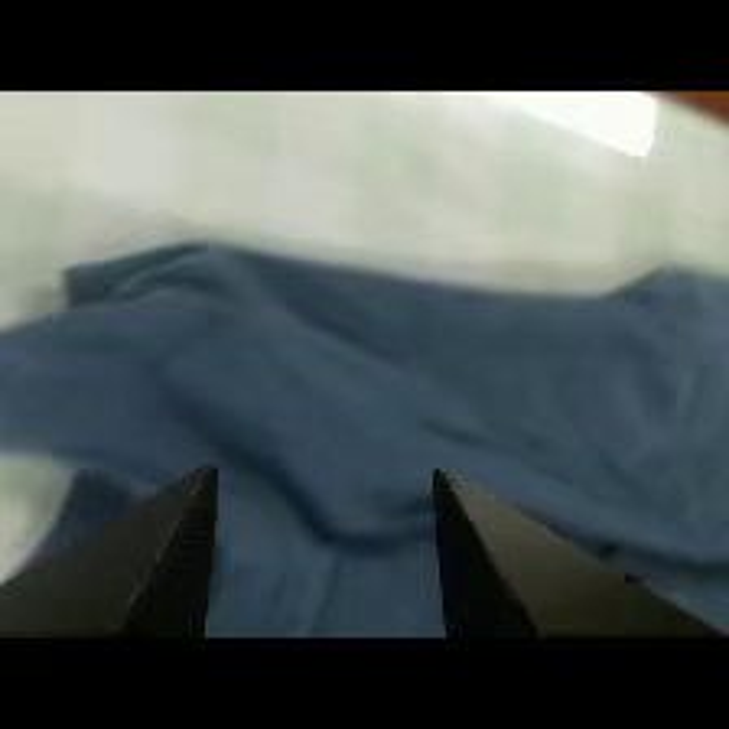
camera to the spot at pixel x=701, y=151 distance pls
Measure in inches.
17 inches
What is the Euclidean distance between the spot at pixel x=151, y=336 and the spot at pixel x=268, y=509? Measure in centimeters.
8 centimeters
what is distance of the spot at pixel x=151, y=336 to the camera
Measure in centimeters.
30 centimeters
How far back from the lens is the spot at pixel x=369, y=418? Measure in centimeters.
34 centimeters
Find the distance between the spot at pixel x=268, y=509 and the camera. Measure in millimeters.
321 millimeters
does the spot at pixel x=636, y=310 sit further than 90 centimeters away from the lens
nope
